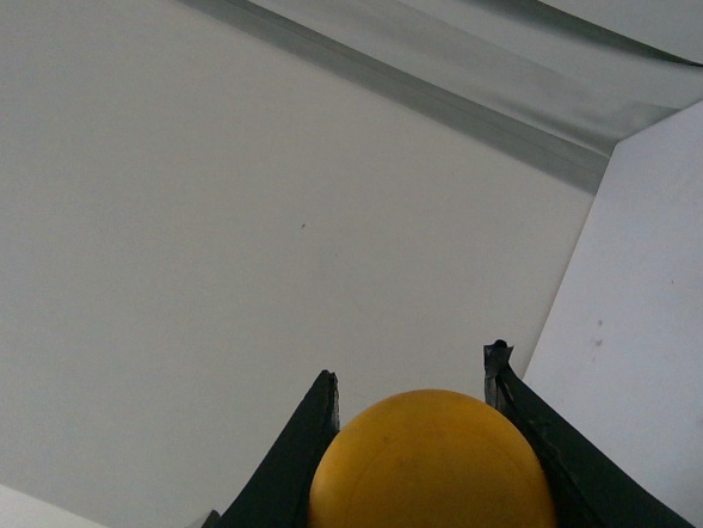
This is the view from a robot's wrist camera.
The spot at pixel (639,455) lies at roughly 46cm from the camera.
The estimated depth of the spot at pixel (104,405) from the camera is 75cm.
Between the spot at pixel (648,222) and the spot at pixel (526,425), the one lying at greater depth is the spot at pixel (648,222).
Measured point to point, the spot at pixel (686,98) and the spot at pixel (639,455) are 45cm apart.
Out of the spot at pixel (493,196) and the spot at pixel (686,98), closest to the camera is the spot at pixel (686,98).
Along the camera's viewing axis, the spot at pixel (442,479) is 7cm out.
